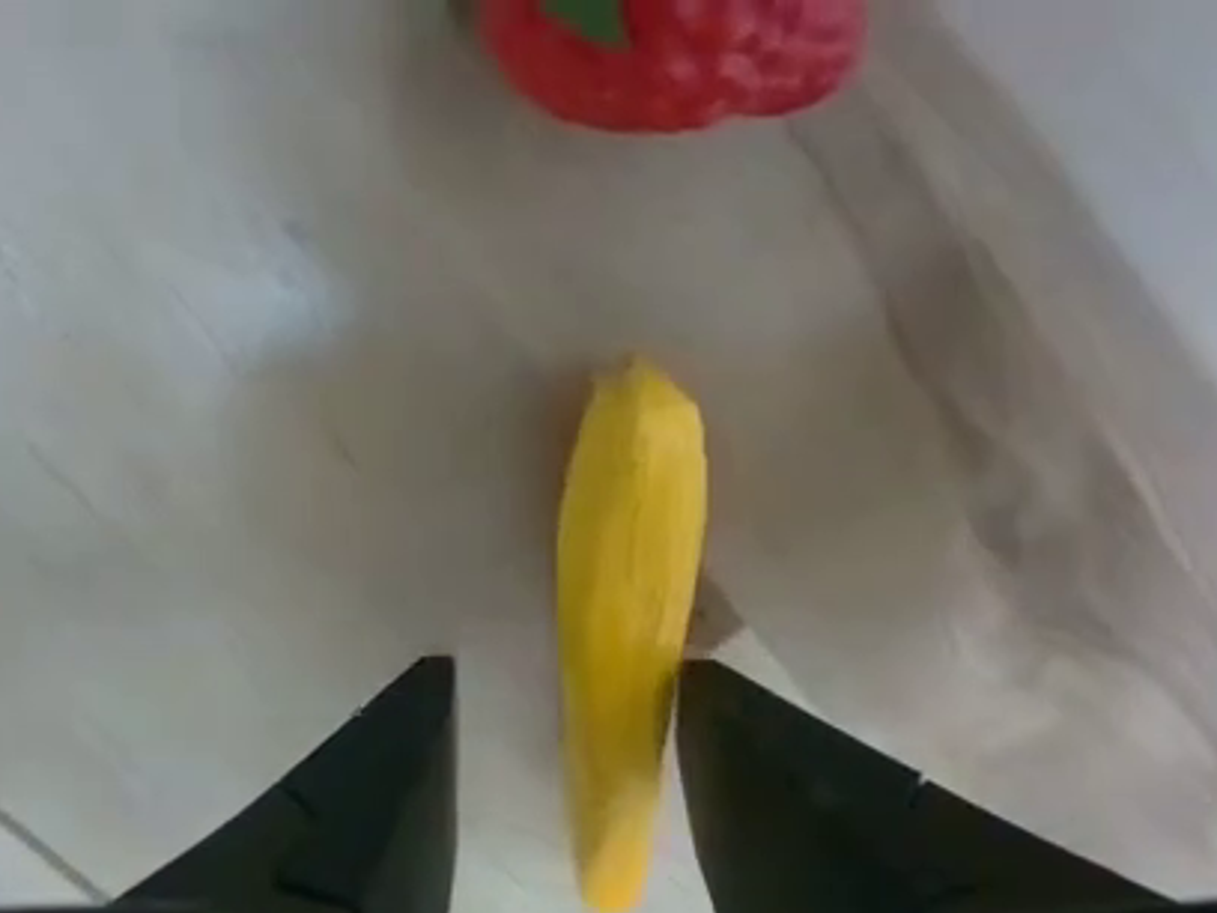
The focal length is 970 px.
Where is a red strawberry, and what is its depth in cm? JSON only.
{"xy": [669, 46], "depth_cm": 7.3}
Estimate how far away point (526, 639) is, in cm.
11.7
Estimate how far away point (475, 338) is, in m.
0.105
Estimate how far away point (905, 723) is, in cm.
12.3
